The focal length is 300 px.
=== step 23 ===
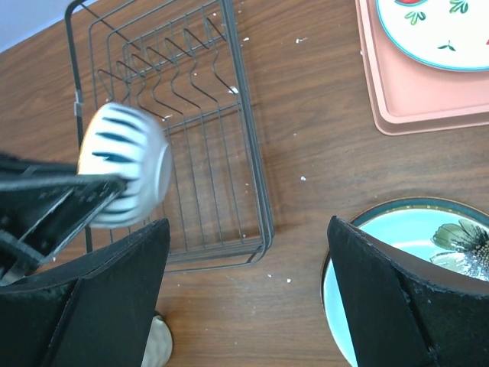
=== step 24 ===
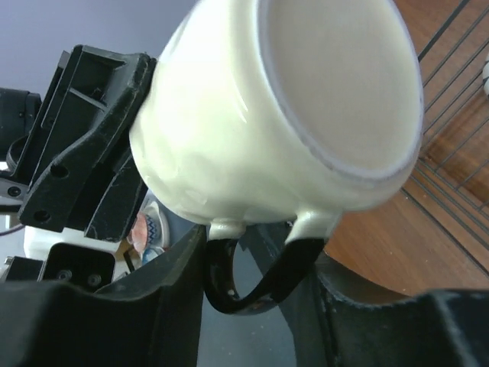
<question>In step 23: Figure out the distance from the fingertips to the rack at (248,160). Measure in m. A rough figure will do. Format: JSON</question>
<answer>{"estimate_m": 0.29}</answer>
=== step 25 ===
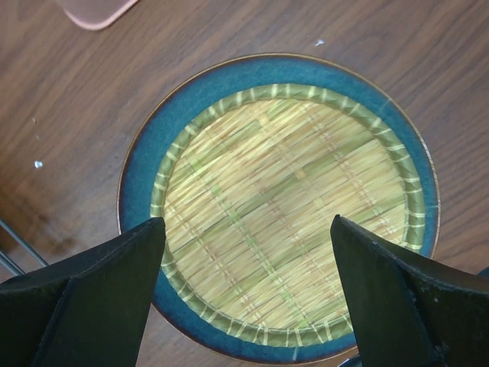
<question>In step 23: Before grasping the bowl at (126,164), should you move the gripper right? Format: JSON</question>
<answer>{"estimate": false}</answer>
